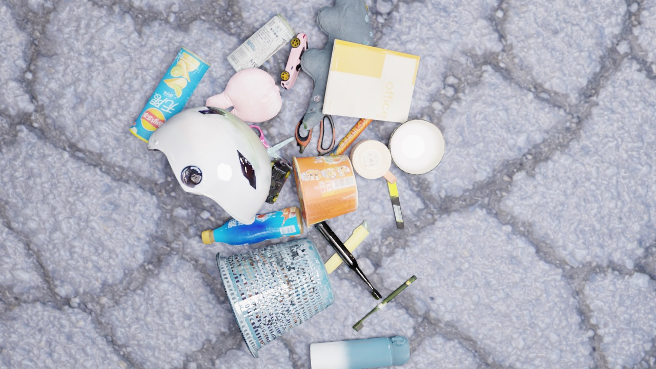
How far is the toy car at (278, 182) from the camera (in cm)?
102.8
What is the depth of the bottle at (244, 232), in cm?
102.4
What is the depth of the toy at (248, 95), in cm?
99.3
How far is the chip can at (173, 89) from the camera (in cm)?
99.6
